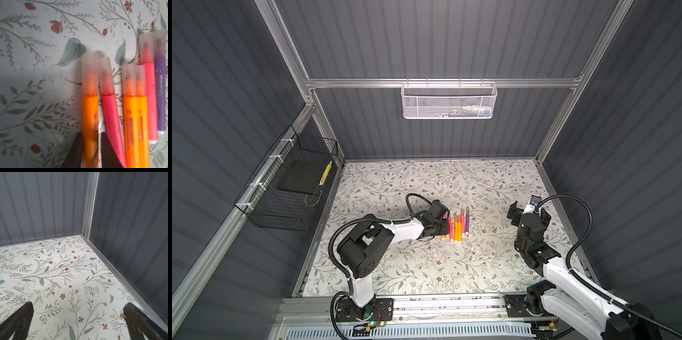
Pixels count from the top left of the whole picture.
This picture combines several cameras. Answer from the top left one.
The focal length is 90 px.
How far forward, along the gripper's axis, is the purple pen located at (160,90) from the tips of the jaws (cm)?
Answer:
about 4.7 cm
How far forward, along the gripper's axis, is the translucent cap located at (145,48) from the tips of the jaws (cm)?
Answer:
about 6.3 cm
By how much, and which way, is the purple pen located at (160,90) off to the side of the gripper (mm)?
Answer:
95 mm right
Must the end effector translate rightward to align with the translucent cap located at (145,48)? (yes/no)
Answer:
yes
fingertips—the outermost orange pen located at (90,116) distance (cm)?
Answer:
about 2.5 cm
